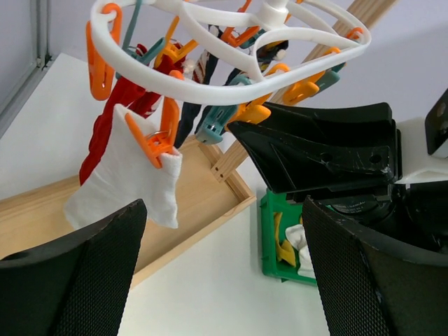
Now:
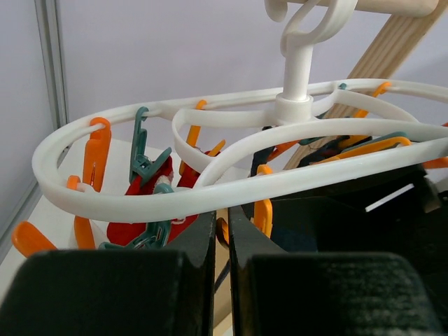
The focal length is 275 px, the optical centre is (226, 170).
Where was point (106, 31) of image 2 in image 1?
out of view
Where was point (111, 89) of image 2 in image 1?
hidden
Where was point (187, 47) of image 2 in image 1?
out of view
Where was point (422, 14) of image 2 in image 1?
out of view
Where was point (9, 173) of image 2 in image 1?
out of view
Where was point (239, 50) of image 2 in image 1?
out of view
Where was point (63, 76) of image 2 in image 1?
out of view
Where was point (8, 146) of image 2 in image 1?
out of view
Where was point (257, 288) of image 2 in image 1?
on the gripper
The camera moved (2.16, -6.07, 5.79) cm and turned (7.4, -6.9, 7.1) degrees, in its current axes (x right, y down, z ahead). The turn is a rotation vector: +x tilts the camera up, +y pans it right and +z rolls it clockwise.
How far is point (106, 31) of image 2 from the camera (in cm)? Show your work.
In image 1: out of view, so can't triangulate
Depth: about 56.7 cm
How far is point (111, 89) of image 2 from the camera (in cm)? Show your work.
In image 1: hidden, so can't triangulate
Depth: about 66.6 cm
